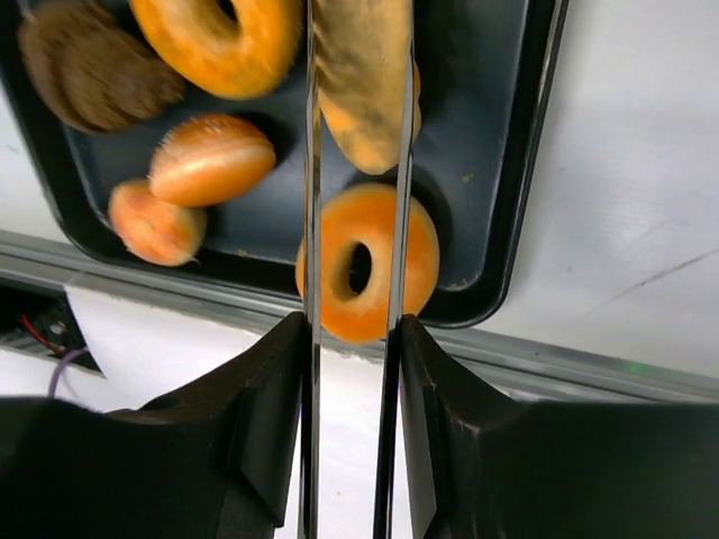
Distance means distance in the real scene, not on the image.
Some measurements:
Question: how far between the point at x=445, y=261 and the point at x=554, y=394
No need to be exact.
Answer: Roughly 5 in.

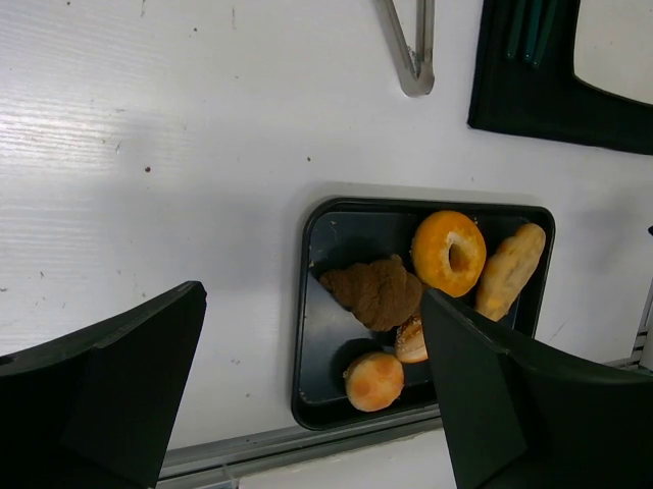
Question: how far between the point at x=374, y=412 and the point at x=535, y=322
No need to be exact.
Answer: Roughly 10 in.

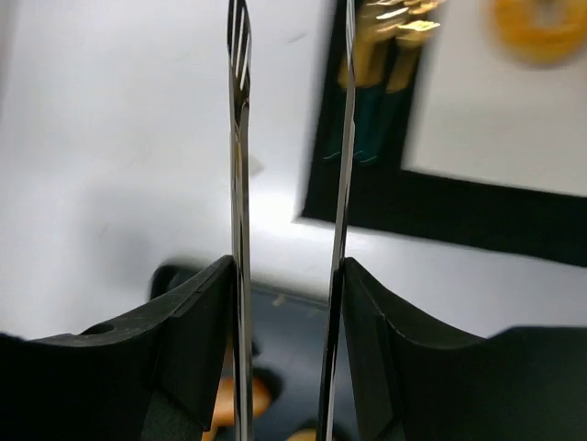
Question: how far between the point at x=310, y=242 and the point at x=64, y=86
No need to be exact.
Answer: Roughly 20 in.

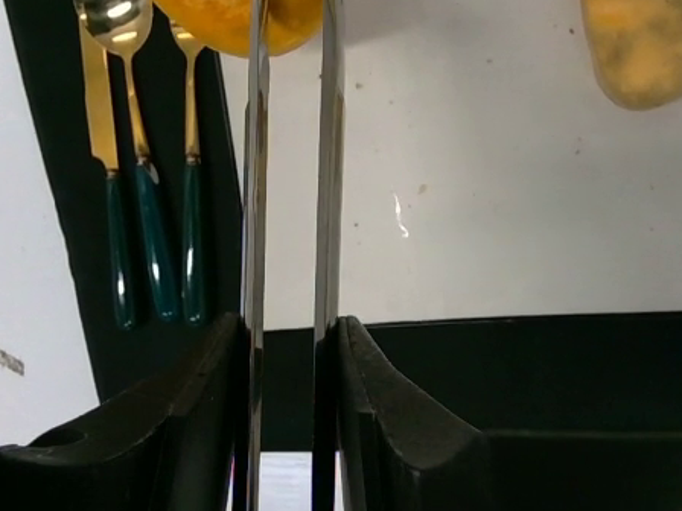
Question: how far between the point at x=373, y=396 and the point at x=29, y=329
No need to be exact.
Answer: Roughly 13 in.

